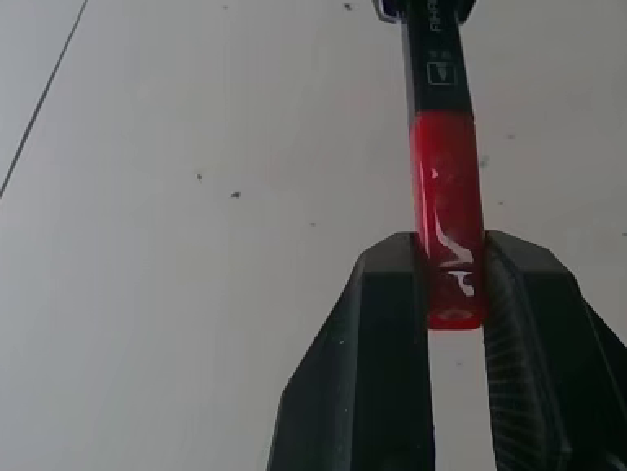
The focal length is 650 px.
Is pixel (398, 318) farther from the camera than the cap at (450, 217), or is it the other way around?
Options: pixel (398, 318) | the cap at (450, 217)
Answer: the cap at (450, 217)
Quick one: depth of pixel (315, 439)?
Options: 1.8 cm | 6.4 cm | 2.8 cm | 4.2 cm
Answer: 6.4 cm
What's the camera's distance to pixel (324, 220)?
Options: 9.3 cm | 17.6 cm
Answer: 17.6 cm
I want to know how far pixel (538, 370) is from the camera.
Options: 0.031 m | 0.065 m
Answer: 0.065 m
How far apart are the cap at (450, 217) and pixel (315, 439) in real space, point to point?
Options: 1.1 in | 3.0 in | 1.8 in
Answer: 1.8 in
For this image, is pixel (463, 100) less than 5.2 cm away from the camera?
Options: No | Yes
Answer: No
